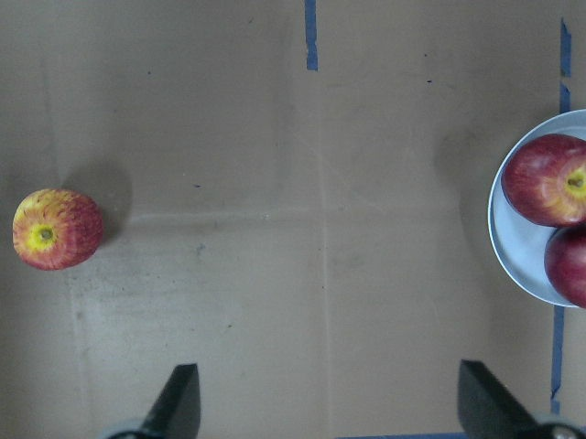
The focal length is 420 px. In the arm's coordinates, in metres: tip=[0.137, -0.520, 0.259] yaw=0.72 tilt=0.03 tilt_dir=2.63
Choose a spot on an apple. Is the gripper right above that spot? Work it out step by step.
Apple: pixel (58, 224)
Where the gripper would land: (311, 262)
Error right in the image ≈ -0.209 m
Error up in the image ≈ 0.046 m
Image right, in the arm's axes = (cos(yaw), sin(yaw)) = (cos(0.72), sin(0.72)) = (0.752, 0.659)
Image up, in the arm's axes = (-sin(yaw), cos(yaw)) = (-0.659, 0.752)
Move = error right × image right + error up × image up = -0.209 × (0.752, 0.659) + 0.046 × (-0.659, 0.752) = (-0.187, -0.103) m
Target = tip + move = (0.137, -0.520) + (-0.187, -0.103) = (-0.050, -0.623) m
Distance to move = √((-0.187)² + (-0.103)²) = 0.213 m
Lined up (within 0.02 m)? 0.213 ≥ 0.02, so no
